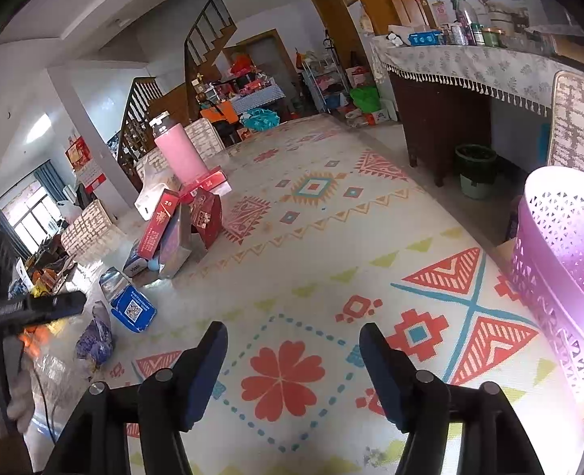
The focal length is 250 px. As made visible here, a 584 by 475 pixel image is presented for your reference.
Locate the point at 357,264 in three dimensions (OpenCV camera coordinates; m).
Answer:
(0.049, 0.020, 0.180)

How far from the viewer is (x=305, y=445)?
0.314 feet

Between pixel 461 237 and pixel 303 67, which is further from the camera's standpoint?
pixel 303 67

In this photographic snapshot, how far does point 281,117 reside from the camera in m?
2.82

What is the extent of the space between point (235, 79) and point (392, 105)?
6.553ft

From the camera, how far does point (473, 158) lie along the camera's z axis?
1.02 metres

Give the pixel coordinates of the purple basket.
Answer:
(579, 273)

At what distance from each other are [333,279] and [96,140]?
3356 millimetres

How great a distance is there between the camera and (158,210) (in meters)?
0.28

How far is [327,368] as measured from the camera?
12.8cm

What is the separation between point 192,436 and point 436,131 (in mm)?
1561

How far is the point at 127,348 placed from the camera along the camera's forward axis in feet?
0.68

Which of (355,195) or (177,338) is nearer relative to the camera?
(177,338)

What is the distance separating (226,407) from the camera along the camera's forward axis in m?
0.13

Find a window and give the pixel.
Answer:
[27,221]

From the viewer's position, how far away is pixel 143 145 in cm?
347.2

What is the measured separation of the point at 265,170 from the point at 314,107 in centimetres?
407.1

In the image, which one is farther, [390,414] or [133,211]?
[133,211]

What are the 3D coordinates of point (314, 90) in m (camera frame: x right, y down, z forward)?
(0.353, -2.395, 3.488)
